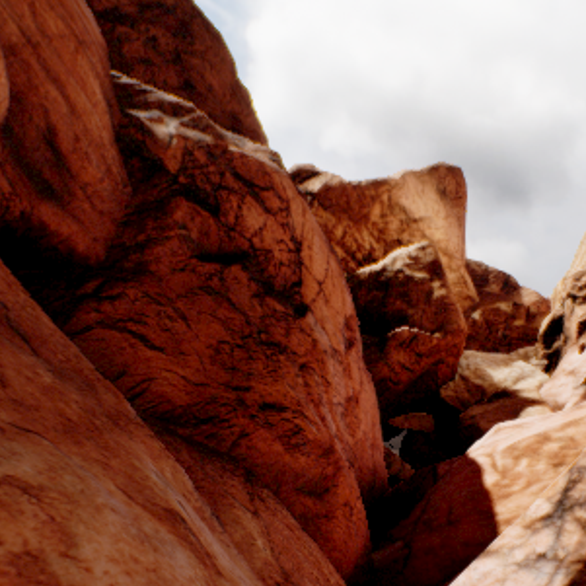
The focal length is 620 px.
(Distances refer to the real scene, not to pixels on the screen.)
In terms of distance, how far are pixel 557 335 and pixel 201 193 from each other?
112ft

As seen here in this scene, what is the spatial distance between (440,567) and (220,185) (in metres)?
13.9

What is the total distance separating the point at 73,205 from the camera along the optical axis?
16599 millimetres

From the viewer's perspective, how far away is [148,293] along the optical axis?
16864mm

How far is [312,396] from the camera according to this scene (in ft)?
58.8

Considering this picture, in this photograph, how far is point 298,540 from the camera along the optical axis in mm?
12290

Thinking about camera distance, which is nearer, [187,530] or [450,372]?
[187,530]

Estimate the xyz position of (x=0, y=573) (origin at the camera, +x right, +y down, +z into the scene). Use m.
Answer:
(-2.25, 2.19, 4.76)

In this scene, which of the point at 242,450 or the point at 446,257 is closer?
the point at 242,450

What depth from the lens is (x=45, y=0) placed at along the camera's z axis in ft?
61.5

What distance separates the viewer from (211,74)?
40.4 metres

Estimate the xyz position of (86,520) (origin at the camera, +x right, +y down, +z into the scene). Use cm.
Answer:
(-196, 221, 590)

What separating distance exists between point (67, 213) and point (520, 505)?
555 inches

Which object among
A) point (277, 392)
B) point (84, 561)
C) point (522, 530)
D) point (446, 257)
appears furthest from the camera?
point (446, 257)

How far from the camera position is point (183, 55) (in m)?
40.3

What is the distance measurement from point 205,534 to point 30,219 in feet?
30.5

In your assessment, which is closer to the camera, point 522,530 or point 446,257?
point 522,530

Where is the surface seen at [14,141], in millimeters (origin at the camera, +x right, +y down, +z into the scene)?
(-5964, -3069, 15390)

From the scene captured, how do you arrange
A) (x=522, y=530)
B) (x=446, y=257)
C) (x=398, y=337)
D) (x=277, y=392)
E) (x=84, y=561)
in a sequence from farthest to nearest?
(x=446, y=257)
(x=398, y=337)
(x=277, y=392)
(x=522, y=530)
(x=84, y=561)

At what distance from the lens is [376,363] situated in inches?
1540

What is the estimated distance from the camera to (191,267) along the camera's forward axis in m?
19.2

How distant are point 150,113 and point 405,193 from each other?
123 ft

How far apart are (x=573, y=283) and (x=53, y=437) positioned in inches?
1747
